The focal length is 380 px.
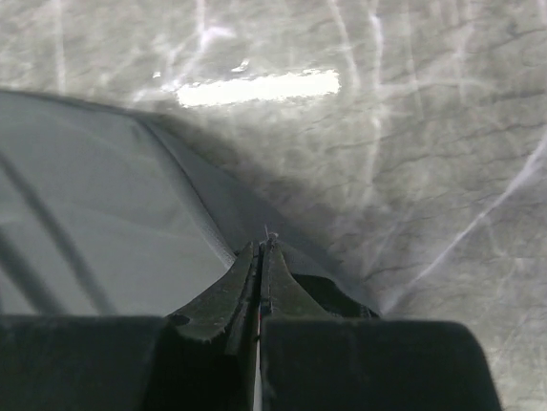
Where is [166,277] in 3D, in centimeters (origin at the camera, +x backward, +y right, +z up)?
(-27.3, -7.7, -5.2)

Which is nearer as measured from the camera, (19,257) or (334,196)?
(334,196)

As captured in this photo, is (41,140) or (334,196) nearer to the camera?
(334,196)

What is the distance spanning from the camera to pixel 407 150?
0.574ft

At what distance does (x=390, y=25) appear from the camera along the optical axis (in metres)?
0.162

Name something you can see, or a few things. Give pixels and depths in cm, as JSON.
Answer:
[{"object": "t-shirt", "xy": [78, 197], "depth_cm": 29.1}]

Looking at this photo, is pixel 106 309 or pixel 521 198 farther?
pixel 106 309

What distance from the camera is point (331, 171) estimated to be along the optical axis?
19.5cm

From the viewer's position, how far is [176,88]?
22.3cm

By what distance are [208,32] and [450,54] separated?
4.84 inches

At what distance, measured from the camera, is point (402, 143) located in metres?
0.175

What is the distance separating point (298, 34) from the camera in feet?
0.595

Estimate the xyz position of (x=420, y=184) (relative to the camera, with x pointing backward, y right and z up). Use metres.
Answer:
(-0.177, 0.070, 0.010)

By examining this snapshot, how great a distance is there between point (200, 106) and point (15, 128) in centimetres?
18.1

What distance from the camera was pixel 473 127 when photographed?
6.29 inches

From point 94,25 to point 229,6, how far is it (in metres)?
0.102

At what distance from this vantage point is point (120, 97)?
24.5 cm
